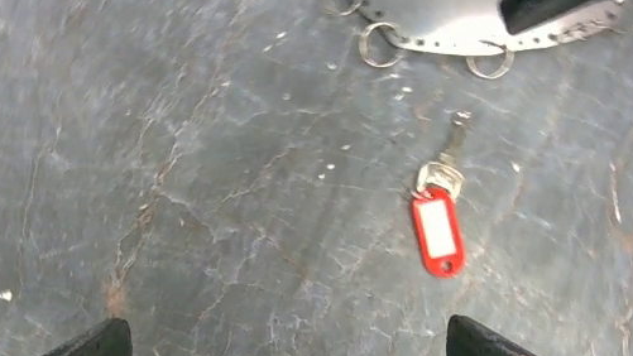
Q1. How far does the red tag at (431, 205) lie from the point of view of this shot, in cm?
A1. That's 29.3 centimetres.

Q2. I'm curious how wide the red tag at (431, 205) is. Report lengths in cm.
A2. Around 2.2 centimetres across.

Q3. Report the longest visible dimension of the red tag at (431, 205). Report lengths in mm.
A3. I'd say 49 millimetres.

